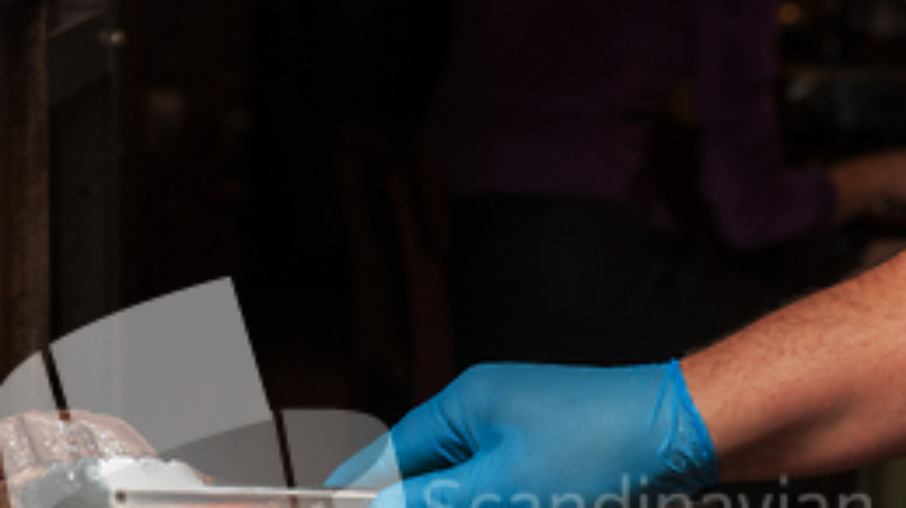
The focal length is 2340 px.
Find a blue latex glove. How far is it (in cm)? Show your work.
Pixel: (533, 450)
Edges: (330, 485), (701, 422)
Span in pixels = √((701 - 330)² + (485 - 422)²) = 376 px
Physical span ≈ 15.4 cm
Distance from the camera = focal length × physical span / span in pixels = 2340 × 15.4 / 376 = 95.8 cm
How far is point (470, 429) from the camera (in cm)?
97.8
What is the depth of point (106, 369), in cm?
115.8
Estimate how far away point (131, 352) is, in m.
1.171
